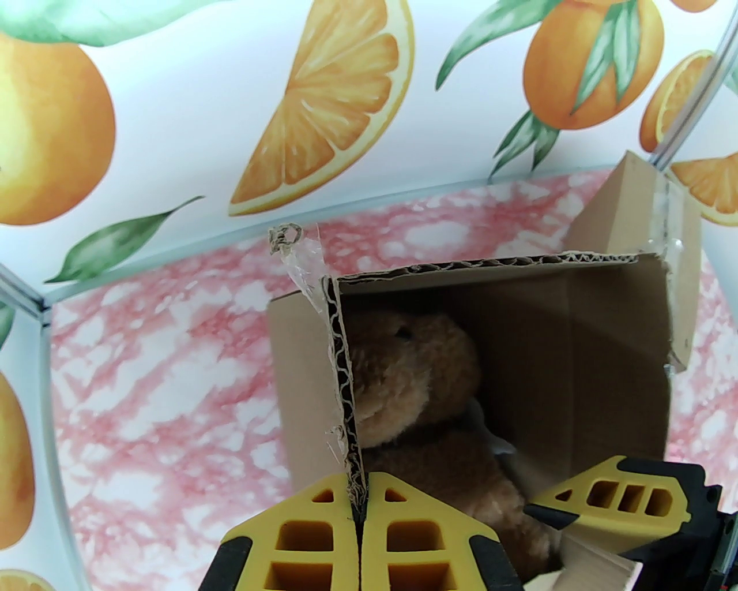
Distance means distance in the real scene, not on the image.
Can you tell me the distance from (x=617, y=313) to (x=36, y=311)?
0.72 metres

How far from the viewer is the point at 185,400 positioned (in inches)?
15.83

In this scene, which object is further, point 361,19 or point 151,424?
point 151,424

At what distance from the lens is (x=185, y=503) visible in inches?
13.90

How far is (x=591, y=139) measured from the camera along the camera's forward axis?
0.51 m

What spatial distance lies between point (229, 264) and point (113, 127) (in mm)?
232

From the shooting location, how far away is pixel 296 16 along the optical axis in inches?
10.34

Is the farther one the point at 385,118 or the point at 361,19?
the point at 385,118

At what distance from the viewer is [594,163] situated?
56.0cm

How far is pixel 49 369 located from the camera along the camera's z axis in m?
0.42

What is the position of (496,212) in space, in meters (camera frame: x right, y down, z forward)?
(0.189, -0.116, 0.505)

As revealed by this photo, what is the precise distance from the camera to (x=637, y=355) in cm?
14.3

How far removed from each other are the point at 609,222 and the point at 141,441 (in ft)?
1.84

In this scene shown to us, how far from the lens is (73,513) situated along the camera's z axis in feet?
1.08

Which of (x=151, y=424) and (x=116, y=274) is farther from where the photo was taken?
(x=116, y=274)

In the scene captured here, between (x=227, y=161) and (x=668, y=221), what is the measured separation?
49.4 centimetres

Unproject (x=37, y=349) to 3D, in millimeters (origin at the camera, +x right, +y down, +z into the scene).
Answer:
(-509, 82, 442)

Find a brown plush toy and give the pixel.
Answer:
(415,370)
